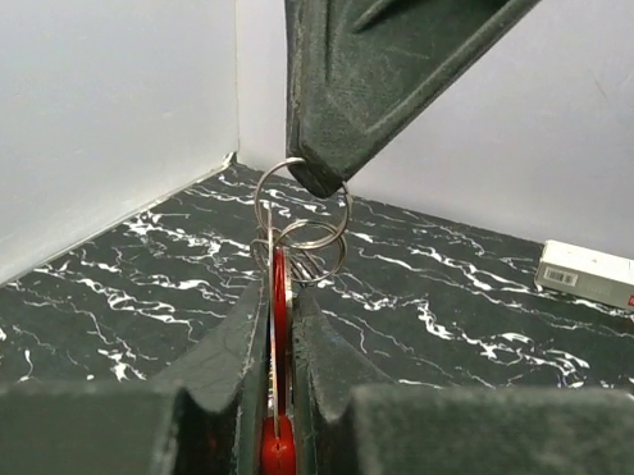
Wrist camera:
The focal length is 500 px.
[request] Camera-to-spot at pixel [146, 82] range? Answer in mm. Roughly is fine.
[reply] 704 mm
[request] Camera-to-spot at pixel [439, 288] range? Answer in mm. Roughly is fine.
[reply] 578 mm
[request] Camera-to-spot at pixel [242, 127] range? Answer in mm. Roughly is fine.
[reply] 913 mm
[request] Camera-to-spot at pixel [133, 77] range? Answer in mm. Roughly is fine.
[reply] 680 mm
